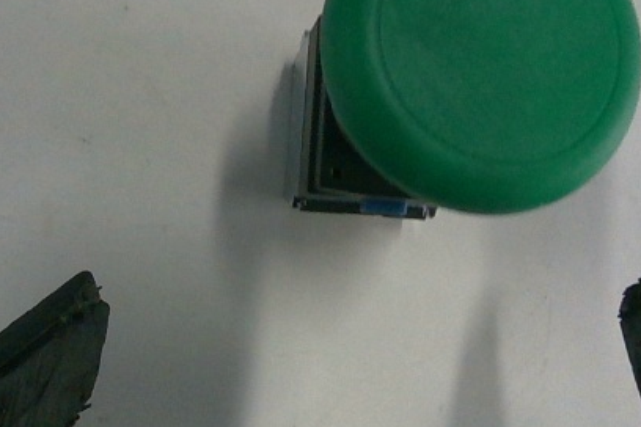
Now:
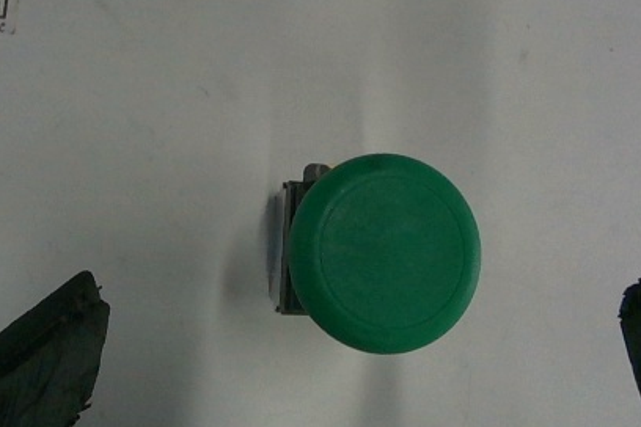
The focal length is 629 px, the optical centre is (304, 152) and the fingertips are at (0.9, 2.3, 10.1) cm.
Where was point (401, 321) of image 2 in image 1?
[519, 153]
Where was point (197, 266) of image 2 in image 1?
[186, 153]
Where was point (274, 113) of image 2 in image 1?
out of view
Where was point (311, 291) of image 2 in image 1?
[363, 99]
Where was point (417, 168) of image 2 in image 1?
out of view
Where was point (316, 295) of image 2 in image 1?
[371, 108]
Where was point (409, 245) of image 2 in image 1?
[529, 26]
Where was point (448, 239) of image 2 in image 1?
[593, 21]
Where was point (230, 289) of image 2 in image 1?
[231, 186]
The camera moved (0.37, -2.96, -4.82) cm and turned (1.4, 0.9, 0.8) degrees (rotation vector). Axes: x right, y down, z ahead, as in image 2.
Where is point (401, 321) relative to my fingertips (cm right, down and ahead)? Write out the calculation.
Match in image 1: (519, 153)
Lens distortion: small
Without the rotation = (519, 153) rotated by (-1.4, -0.9, -0.8) degrees = (508, 165)
Shift in y = 165 - 321 = -156 px
Pixels from centre = 165 - 152 = 13 px
Depth = (focal length * move down - pixels from centre * move ahead) / shift = (629 * (-2.96) - 13 * (-4.82)) / (-156) = (-1861.84 - (-62.66)) / (-156) = -1799.18 / (-156) = 11.5 cm
Right of the camera = (x - centre x) * depth / focal length = (401 - 304) * 11.5 / 629 = 1.8 cm
Down from the camera = (y - centre y) * depth / focal length = (321 - 152) * 11.5 / 629 = 3.1 cm
Offset = (right, down, depth) - fingertips = (1.8, 3.1, 11.5) - (0.9, 2.3, 10.1) = (0.9, 0.8, 1.4) cm
Between the fingers? maybe
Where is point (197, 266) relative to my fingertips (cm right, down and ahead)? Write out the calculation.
Match in image 1: (186, 153)
Lens distortion: small
Without the rotation = (186, 153) rotated by (-1.4, -0.9, -0.8) degrees = (176, 170)
Shift in y = 170 - 266 = -96 px
Pixels from centre = 170 - 152 = 18 px
Depth = (focal length * move down - pixels from centre * move ahead) / shift = (629 * (-2.96) - 18 * (-4.82)) / (-96) = (-1861.84 - (-86.76)) / (-96) = -1775.08 / (-96) = 18.5 cm
Right of the camera = (x - centre x) * depth / focal length = (197 - 304) * 18.5 / 629 = -3.1 cm
Down from the camera = (y - centre y) * depth / focal length = (266 - 152) * 18.5 / 629 = 3.4 cm
Offset = (right, down, depth) - fingertips = (-3.1, 3.4, 18.5) - (0.9, 2.3, 10.1) = (-4.0, 1.1, 8.4) cm
Between the fingers? no
